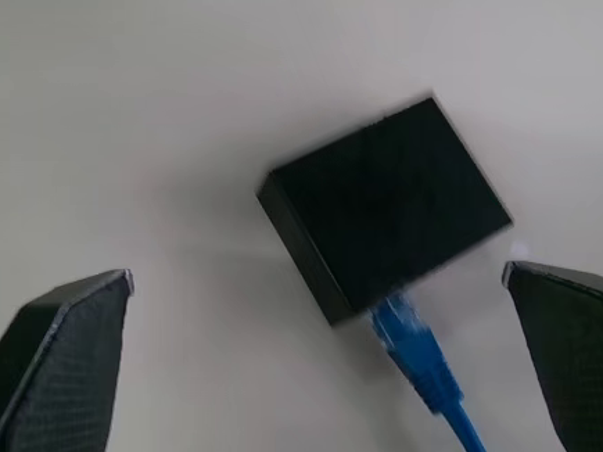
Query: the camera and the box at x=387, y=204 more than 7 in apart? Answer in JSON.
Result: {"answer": false}
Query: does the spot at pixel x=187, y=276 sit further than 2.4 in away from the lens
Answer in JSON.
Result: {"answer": true}
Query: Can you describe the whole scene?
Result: A plain black box sits at an angle on a pale, smooth surface, with a cable coming out of one side. The dark tips of two gripper fingers show at the lower left and lower right. The rest of the surface looks empty.
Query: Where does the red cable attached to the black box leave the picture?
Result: The cable is blue, not red, and it leaves the picture at the bottom edge.
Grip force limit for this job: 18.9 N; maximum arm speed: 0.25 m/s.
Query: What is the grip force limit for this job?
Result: The grip force limit for this job is 18.9 N.
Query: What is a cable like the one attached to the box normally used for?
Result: A cable like this is normally used to connect devices so they can pass data or power.
